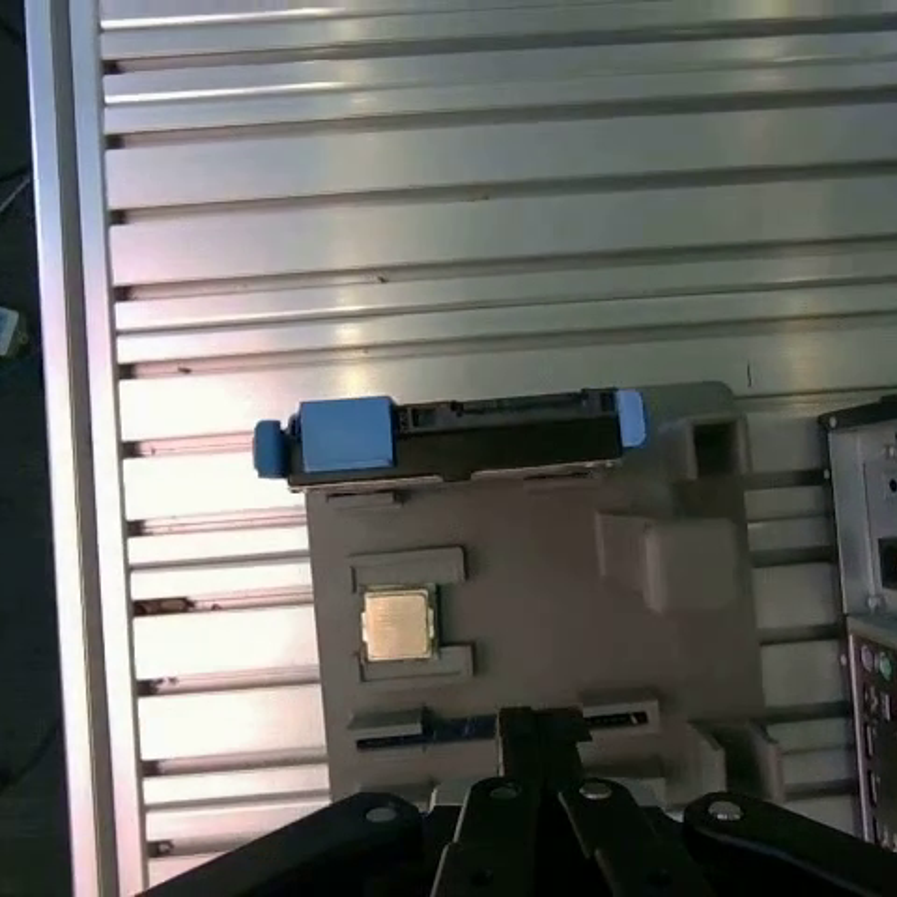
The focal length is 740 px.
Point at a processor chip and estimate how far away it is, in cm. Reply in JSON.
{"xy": [400, 615], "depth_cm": 35.1}
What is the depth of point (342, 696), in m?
0.361
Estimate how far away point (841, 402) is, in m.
0.382
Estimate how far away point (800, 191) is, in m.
0.384
